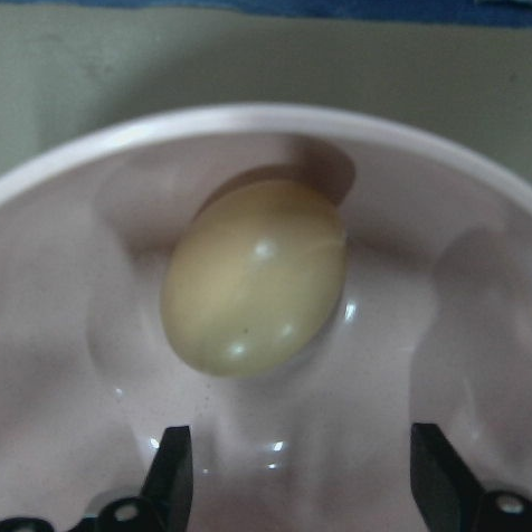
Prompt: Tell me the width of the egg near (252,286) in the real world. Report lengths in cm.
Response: 4 cm

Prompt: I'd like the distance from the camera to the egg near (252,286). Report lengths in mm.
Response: 122 mm

